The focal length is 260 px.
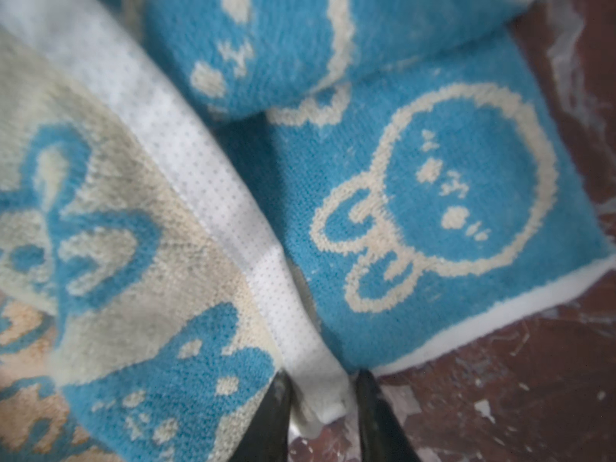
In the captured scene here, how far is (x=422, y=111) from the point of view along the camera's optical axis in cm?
6.8

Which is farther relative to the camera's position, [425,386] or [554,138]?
[425,386]

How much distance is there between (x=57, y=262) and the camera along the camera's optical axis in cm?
7.3

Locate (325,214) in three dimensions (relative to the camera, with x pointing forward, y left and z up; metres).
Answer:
(0.078, -0.005, 0.005)

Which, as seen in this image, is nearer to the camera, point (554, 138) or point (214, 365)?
point (554, 138)

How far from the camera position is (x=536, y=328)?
0.081 metres

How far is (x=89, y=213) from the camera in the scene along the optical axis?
65 mm

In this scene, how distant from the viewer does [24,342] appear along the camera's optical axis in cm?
9.8

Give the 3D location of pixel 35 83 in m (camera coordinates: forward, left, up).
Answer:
(0.062, 0.061, 0.031)

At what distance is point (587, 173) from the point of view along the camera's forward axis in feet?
0.236

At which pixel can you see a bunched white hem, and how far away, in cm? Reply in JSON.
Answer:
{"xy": [241, 223], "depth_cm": 7.5}

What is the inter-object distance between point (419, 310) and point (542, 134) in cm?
5.8

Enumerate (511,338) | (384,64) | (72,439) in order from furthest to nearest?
(72,439)
(511,338)
(384,64)

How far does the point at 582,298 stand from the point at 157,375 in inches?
5.49

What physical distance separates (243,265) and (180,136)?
3.7 cm

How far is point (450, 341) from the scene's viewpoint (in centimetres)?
8.4

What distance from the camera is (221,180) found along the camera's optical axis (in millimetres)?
68

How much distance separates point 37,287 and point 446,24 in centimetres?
13.2
